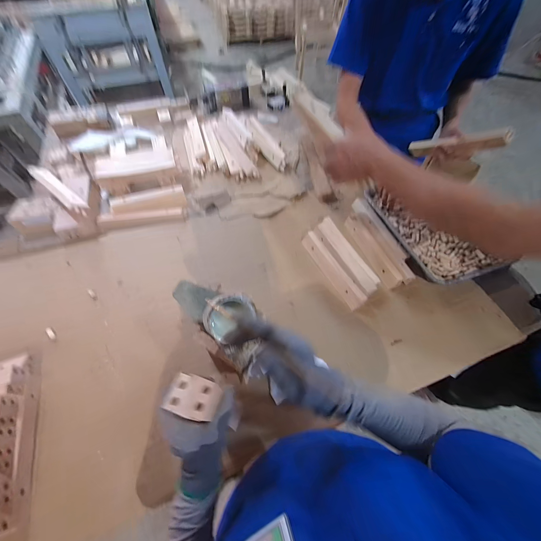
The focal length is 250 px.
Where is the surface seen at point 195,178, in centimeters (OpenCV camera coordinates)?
(-27.1, -33.2, 89.9)

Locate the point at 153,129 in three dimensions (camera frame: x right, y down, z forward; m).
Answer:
(-0.503, -0.606, 1.064)

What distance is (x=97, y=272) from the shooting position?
68.8 centimetres

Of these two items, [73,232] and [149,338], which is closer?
[149,338]

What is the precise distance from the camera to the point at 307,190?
86.4 centimetres

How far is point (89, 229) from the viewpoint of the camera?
2.450 ft

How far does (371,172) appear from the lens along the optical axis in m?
0.500

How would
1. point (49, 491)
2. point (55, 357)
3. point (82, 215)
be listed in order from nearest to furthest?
point (49, 491)
point (55, 357)
point (82, 215)

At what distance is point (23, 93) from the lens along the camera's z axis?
1.420 m

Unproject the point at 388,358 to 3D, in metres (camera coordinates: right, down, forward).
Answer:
(0.272, 0.204, 0.574)

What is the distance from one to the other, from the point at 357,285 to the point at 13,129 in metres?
2.275

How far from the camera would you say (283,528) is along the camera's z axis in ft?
0.746

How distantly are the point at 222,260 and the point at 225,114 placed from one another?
2.217 ft

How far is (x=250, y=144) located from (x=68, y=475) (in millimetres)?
988

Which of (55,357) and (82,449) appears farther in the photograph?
(55,357)

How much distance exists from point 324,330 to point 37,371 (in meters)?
0.651

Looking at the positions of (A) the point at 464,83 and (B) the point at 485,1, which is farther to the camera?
(A) the point at 464,83

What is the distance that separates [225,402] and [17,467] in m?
0.443

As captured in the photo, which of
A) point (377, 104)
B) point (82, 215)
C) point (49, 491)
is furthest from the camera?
point (377, 104)

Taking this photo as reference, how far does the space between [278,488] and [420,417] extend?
198mm

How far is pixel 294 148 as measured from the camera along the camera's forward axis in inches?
39.07

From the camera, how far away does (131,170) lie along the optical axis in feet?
2.642

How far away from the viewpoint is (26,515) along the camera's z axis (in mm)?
423
